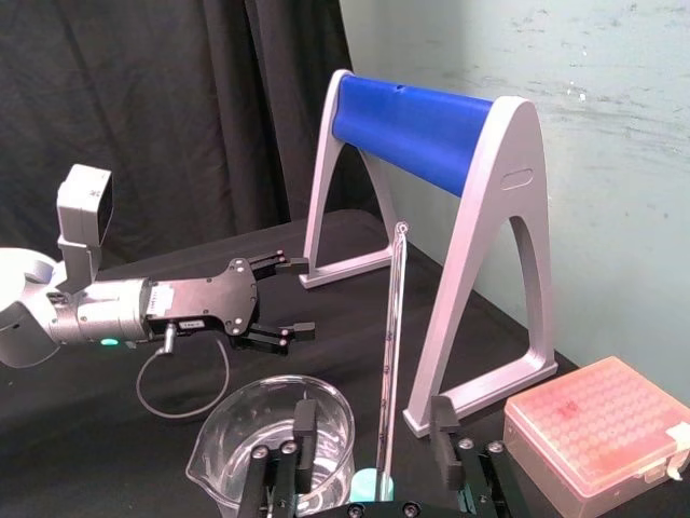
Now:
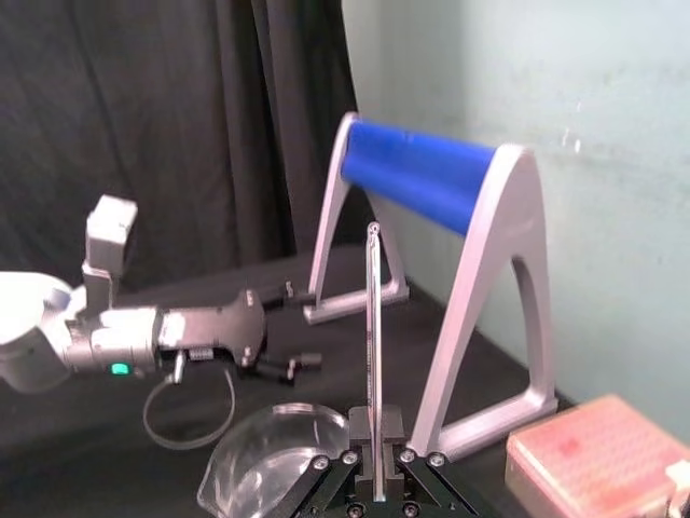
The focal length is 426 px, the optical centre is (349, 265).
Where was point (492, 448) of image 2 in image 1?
[489, 411]
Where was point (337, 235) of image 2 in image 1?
[331, 198]
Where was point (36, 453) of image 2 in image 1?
[32, 426]
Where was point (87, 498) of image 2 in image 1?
[85, 469]
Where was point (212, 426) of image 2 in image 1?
[208, 396]
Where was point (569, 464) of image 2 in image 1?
[568, 427]
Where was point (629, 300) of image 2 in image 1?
[631, 259]
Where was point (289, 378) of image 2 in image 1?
[282, 347]
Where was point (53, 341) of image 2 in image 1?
[37, 315]
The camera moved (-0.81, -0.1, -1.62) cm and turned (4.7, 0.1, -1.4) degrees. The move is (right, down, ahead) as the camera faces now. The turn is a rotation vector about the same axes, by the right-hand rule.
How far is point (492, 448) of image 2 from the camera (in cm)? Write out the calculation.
In image 1: (489, 411)
Lens distortion: small
Without the rotation = (489, 411) rotated by (-4.7, -0.1, 1.4) degrees = (489, 455)
Parallax in y = 455 - 448 = 7 px, too small to triangulate
Estimated depth: about 39.9 cm
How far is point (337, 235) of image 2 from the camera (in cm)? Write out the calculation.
In image 1: (331, 198)
Lens distortion: small
Without the rotation = (331, 198) rotated by (-4.7, -0.1, 1.4) degrees = (332, 233)
Parallax in x = 332 - 337 = -5 px, too small to triangulate
Estimated depth: about 119.5 cm
